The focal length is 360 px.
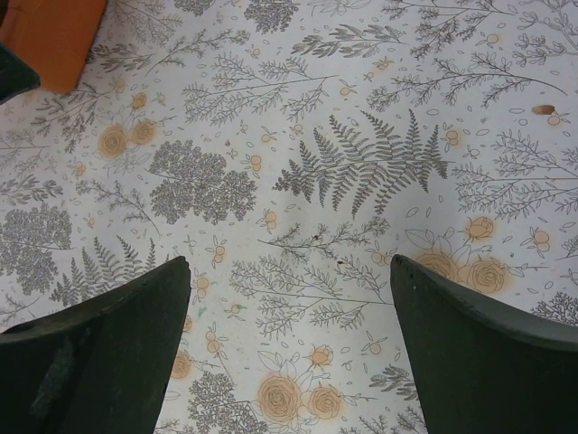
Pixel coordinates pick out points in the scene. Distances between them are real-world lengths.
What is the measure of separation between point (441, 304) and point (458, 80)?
0.280 metres

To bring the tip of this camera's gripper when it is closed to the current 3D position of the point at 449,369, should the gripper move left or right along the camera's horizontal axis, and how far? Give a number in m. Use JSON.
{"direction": "right", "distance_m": 0.044}

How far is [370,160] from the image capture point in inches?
12.70

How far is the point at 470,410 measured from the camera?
0.274 feet

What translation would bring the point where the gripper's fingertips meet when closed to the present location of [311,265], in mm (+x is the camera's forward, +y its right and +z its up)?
(174, 19, -21)

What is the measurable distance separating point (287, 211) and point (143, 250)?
0.531 feet

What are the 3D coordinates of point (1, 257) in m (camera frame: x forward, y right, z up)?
(0.421, -0.351, -0.044)

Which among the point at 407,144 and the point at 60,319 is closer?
the point at 60,319

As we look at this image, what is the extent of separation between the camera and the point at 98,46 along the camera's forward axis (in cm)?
42.7

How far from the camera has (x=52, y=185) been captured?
1.364ft

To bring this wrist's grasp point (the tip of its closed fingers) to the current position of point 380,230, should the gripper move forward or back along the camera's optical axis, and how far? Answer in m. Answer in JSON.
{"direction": "forward", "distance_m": 0.163}

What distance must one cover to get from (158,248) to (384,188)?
0.768ft

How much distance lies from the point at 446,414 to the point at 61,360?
9.5 centimetres

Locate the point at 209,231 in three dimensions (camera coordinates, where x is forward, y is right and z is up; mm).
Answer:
(354, -84, -11)

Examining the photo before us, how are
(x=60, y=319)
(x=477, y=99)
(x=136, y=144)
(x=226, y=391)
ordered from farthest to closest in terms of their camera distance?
(x=136, y=144)
(x=226, y=391)
(x=477, y=99)
(x=60, y=319)

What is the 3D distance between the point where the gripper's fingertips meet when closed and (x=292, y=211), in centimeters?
18.8

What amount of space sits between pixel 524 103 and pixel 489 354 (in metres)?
0.298

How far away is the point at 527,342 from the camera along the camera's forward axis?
6.3cm

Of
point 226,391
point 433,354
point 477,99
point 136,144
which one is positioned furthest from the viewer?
point 136,144

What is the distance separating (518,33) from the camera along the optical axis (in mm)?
304

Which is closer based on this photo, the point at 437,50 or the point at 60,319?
the point at 60,319

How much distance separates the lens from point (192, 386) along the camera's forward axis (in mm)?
337

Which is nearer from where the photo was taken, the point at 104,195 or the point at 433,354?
the point at 433,354

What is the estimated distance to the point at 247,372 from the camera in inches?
12.79

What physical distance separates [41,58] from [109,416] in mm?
415

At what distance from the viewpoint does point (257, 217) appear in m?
0.343

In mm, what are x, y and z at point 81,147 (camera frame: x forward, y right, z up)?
(412, -248, 86)
